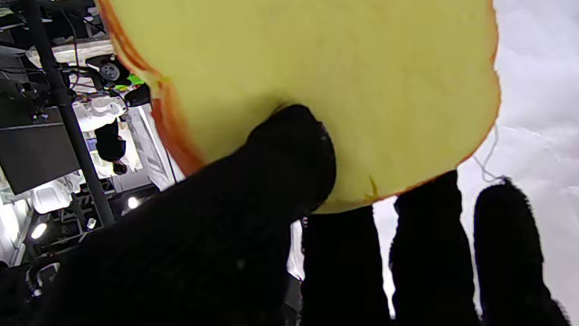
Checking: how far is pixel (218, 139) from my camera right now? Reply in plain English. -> The depth of pixel (218, 139) is 4.1 inches.
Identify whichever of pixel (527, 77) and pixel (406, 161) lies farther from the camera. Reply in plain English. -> Between pixel (527, 77) and pixel (406, 161), the greater distance from the camera belongs to pixel (527, 77).
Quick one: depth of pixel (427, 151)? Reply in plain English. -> From the viewpoint of this photo, pixel (427, 151) is 4.3 inches away.
